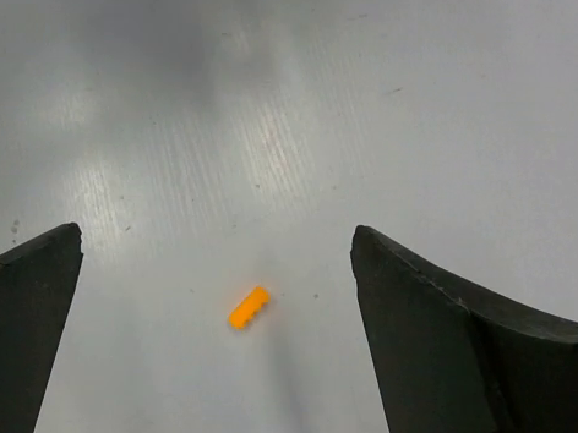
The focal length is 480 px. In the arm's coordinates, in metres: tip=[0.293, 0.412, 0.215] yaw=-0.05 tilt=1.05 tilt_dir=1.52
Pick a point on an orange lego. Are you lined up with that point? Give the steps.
Orange lego: pixel (258, 299)
Going straight down, the gripper lands at: (230, 251)
Error right in the picture: about 0.020 m
Error up in the picture: about -0.033 m
Picture right, in the arm's axes = (cos(yaw), sin(yaw)) = (cos(-0.05), sin(-0.05)) = (0.999, -0.050)
Picture up, in the arm's axes = (-sin(yaw), cos(yaw)) = (0.050, 0.999)
Move = error right * picture right + error up * picture up = 0.020 * (0.999, -0.050) + (-0.033) * (0.050, 0.999) = (0.018, -0.034) m
Target = tip + move = (0.293, 0.412) + (0.018, -0.034) = (0.311, 0.378) m
Length of the move = sqrt(0.018^2 + (-0.034)^2) = 0.038 m
Lined up (within 0.02 m)? 0.038 >= 0.02, so no
